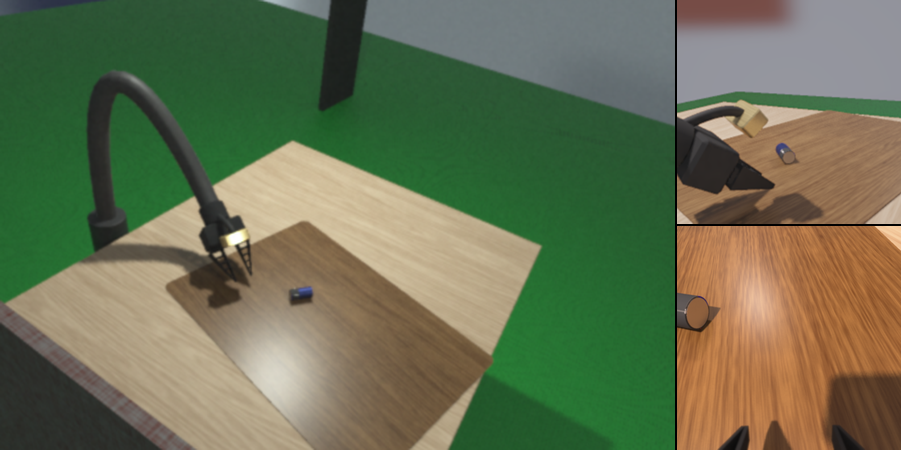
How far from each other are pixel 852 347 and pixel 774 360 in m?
0.05

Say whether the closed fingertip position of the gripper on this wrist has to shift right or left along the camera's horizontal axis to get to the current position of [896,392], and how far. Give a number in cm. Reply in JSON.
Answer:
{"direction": "right", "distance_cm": 6.1}

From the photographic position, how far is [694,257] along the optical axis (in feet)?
0.76

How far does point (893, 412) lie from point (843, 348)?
0.05 meters

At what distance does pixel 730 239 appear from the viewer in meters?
0.25

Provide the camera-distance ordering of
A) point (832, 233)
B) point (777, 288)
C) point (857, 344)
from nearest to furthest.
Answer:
1. point (857, 344)
2. point (777, 288)
3. point (832, 233)

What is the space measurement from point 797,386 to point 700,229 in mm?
279

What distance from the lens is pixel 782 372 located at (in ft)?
0.41

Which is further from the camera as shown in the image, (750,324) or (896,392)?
(750,324)

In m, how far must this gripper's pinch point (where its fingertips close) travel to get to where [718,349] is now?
0.08

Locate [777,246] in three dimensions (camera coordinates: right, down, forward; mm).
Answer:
(-14, -107, 230)

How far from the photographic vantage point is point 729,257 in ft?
0.73

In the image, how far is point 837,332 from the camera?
143 mm

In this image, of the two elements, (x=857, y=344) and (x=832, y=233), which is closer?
(x=857, y=344)

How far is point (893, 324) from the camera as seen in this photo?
14.3 cm

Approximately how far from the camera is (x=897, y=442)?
0.316 ft

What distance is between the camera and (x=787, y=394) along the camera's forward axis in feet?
0.38

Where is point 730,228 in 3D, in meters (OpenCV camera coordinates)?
(-0.083, -0.155, 0.275)

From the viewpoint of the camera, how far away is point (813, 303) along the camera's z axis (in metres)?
0.16

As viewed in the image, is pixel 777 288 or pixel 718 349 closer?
pixel 718 349

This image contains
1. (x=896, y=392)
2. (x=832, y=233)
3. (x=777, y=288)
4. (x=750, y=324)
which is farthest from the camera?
(x=832, y=233)

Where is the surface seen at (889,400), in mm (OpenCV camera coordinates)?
(56, 35, 109)

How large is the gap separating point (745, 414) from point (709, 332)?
0.07 metres

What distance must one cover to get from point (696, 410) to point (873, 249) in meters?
0.22

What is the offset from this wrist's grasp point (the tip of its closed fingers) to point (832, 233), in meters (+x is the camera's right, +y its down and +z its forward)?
(0.053, -0.170, 0.157)
